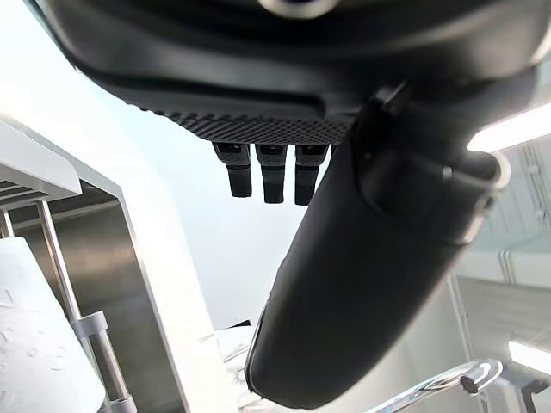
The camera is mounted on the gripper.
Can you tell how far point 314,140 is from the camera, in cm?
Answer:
8.1 centimeters from the camera.
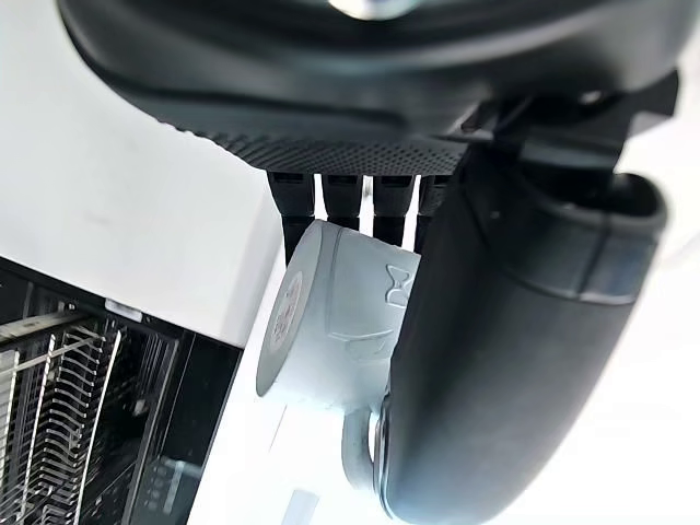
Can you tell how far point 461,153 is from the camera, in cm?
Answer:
7.7 centimeters from the camera.
